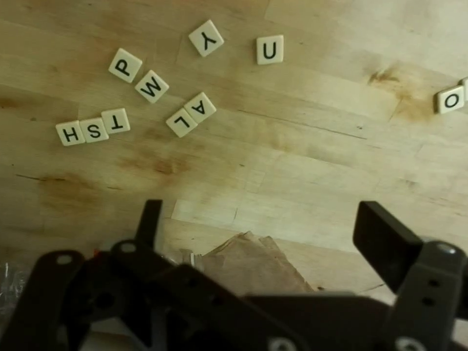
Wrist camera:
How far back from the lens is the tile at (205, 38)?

Approximately 25.0 cm.

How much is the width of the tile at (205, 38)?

Approximately 1.9 cm.

